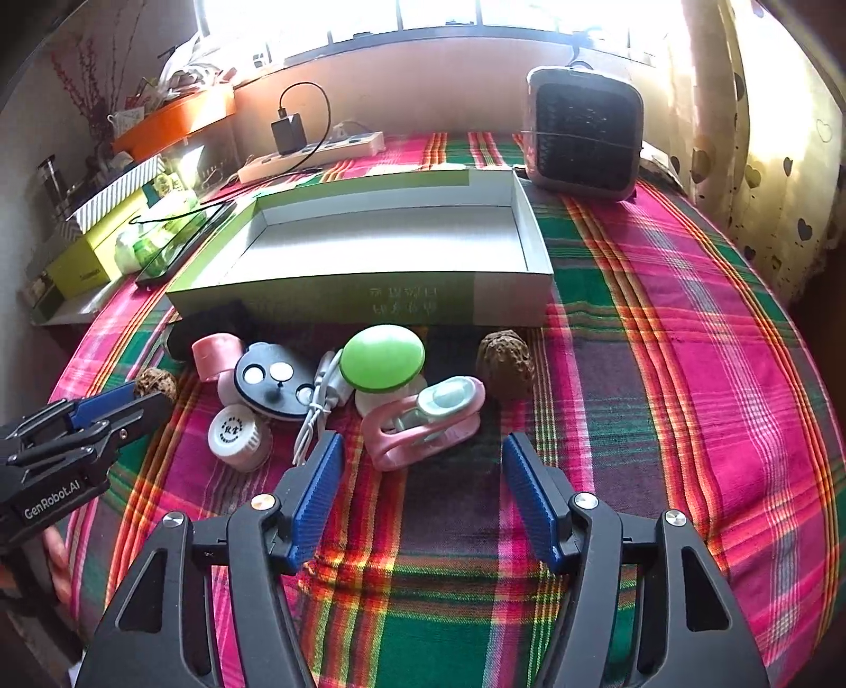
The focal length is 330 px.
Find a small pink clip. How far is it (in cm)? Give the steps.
Position in the image: (392, 450)
Endpoints: (365, 447), (484, 400)
Size in pixels = √((484 − 365)² + (447 − 400)²) = 128 px
Real size ≈ 4.7 cm
Depth = focal length × real size / size in pixels = 330 × 4.7 / 128 = 12.1 cm
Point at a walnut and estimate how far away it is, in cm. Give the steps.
Position in the image: (503, 359)
Endpoints: (499, 331), (510, 400)
Size in pixels = √((510 − 499)² + (400 − 331)²) = 70 px
Real size ≈ 2.8 cm
Depth = focal length × real size / size in pixels = 330 × 2.8 / 70 = 13.2 cm
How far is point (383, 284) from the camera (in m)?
0.15
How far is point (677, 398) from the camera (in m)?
0.13
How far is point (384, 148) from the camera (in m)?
0.44
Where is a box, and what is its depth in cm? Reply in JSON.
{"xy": [439, 244], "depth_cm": 22.2}
